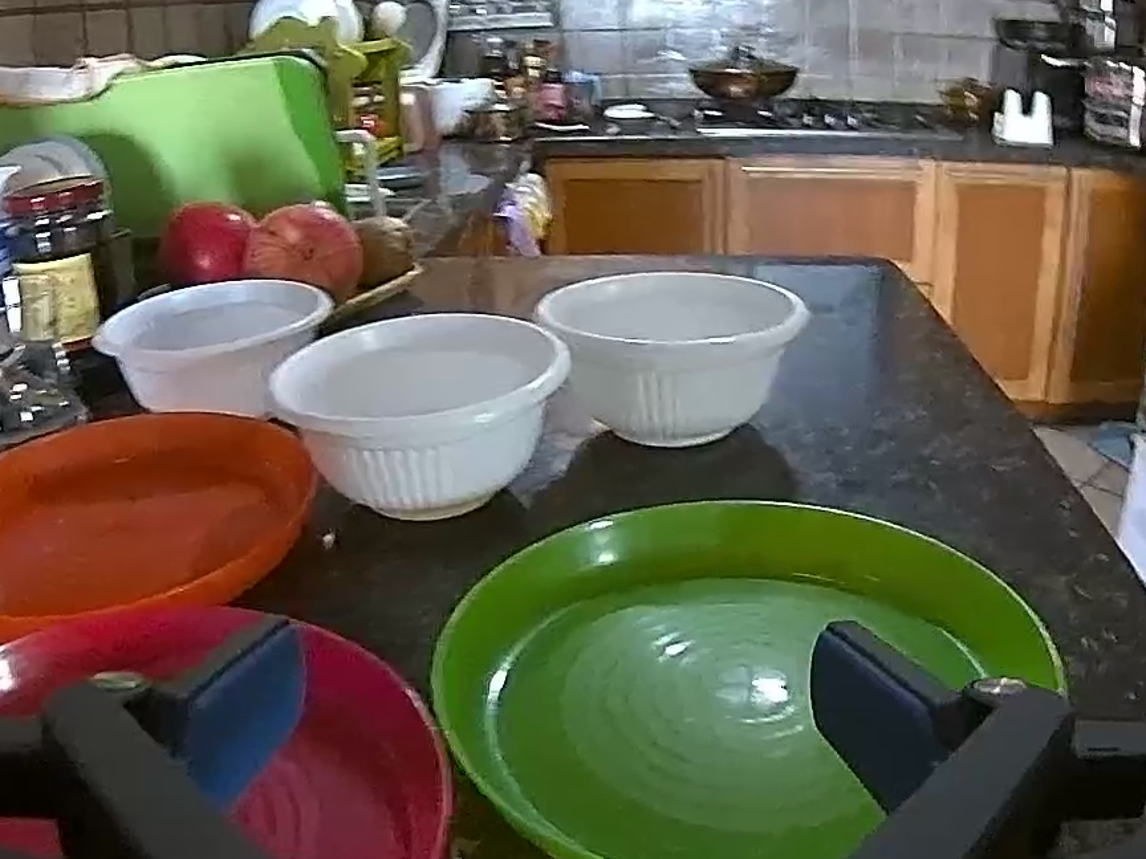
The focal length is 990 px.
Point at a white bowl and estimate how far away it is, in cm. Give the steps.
Location: (395, 451)
Opposite edges: (304, 442), (556, 390)
Size in the image = √((556 − 304)² + (442 − 390)²) = 257 px
Actual size ≈ 10.1 cm
Distance = focal length × actual size ÷ size in the image = 990 × 10.1 ÷ 257 = 38.9 cm
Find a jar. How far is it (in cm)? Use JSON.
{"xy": [57, 218], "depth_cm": 52.4}
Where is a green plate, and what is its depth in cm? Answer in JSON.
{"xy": [624, 684], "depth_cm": 30.5}
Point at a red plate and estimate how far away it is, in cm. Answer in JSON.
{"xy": [352, 805], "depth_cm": 25.2}
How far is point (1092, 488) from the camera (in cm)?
244.6
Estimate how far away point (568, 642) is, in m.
0.323
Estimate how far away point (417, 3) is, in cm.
276.8
